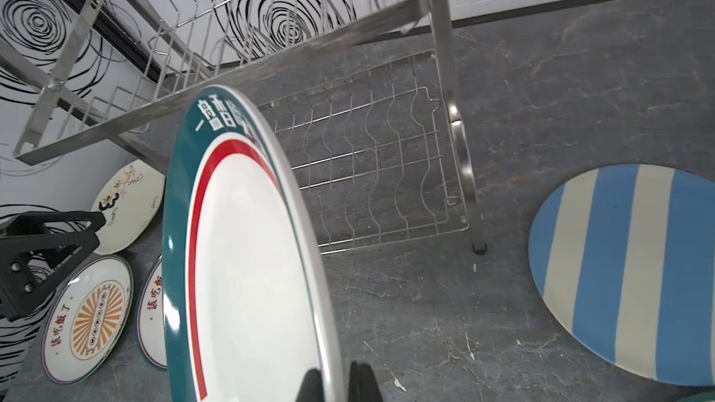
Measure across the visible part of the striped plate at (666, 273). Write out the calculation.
Physical span ≈ 19.7 cm
Edge pixels: (621, 367), (713, 183)
Span in the image = √((713 - 621)² + (367 - 183)²) = 206 px
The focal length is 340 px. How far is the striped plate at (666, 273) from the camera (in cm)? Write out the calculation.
Distance from the camera = focal length · physical span / span in the image = 340 · 19.7 / 206 = 32.5 cm
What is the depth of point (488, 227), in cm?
41.6
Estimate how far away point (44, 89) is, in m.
0.278
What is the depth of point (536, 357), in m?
0.343
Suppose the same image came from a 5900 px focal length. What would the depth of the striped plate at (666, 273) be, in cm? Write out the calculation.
Distance from the camera = focal length · physical span / span in the image = 5900 · 19.7 / 206 = 564.2 cm
